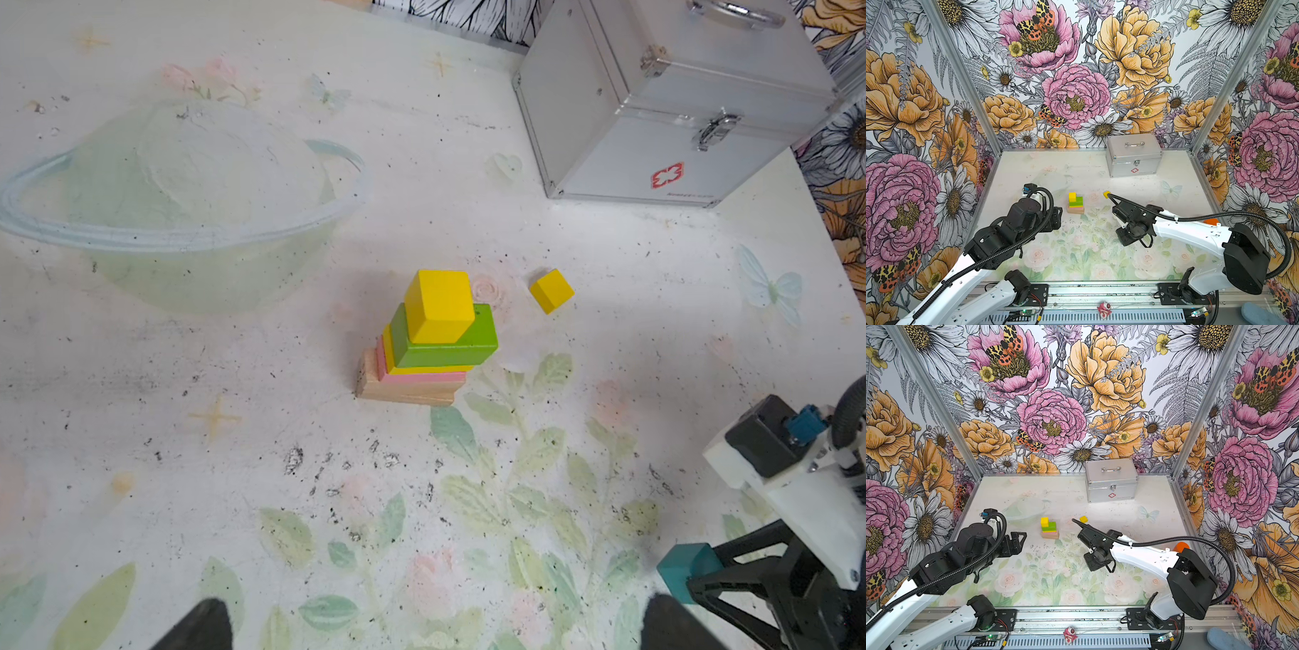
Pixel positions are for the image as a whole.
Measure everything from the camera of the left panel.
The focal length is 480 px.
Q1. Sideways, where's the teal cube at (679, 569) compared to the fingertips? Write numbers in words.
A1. right: eighteen centimetres

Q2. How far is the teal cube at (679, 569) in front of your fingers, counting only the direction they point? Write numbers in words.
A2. eighteen centimetres

